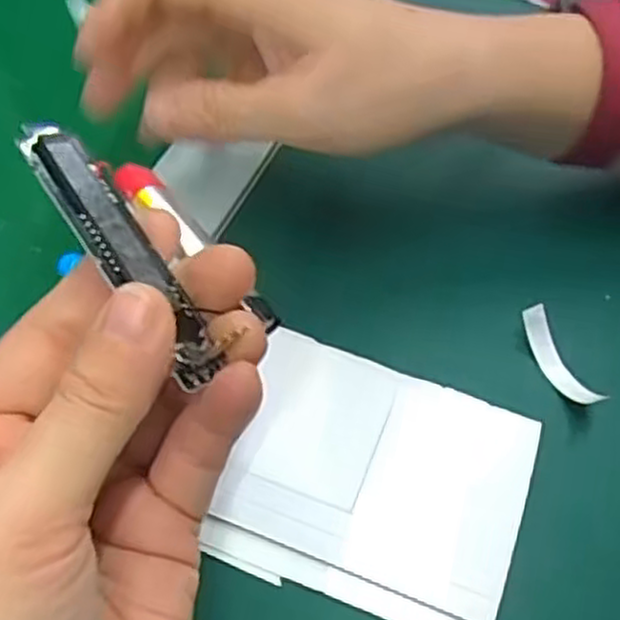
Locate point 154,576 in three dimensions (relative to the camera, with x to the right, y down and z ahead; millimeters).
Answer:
(-36, 62, 177)

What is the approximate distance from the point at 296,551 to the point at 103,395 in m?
0.10

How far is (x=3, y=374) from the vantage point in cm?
17.5

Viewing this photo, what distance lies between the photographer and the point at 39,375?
17.6 cm

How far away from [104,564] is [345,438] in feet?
0.32

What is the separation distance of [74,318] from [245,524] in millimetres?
92

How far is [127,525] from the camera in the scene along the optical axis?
0.593 feet

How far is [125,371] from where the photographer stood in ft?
0.50

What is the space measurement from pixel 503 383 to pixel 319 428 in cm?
6.8

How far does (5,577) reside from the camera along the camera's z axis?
135 mm

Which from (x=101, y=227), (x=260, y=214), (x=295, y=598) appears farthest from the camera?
(x=260, y=214)

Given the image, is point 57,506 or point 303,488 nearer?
point 57,506

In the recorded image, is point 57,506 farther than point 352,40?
No

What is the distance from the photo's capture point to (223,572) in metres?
0.23

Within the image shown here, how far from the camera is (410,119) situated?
9.58 inches

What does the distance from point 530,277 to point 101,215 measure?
0.602ft

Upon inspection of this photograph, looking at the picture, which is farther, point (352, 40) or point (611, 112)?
point (611, 112)

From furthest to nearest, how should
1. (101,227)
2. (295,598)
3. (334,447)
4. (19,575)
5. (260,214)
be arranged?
(260,214) → (334,447) → (295,598) → (101,227) → (19,575)

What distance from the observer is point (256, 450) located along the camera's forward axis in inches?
9.75

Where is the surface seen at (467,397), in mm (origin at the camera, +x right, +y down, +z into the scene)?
(54, 30, 262)

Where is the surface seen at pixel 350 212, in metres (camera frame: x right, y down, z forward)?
(0.017, -0.040, 0.313)

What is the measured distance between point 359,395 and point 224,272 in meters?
0.10

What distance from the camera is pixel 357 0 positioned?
9.30 inches
